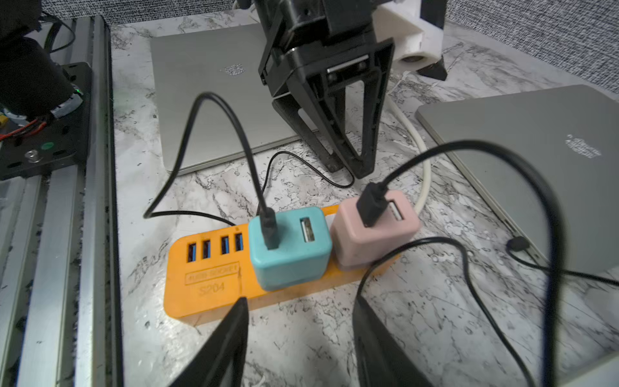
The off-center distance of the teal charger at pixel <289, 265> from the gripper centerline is 0.7 cm to the left.
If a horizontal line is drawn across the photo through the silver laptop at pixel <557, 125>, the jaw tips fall below it.
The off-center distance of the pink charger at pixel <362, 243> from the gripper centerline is 3.0 cm to the right.
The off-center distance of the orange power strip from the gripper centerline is 5.9 cm to the left.
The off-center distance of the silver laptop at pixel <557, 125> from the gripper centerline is 32.9 cm to the right.
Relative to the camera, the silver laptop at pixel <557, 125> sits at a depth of 28.0 cm.
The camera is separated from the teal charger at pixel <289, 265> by 10.4 cm.
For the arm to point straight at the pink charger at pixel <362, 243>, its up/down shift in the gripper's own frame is 1.5 cm up.
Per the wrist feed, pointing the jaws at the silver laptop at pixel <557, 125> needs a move up.
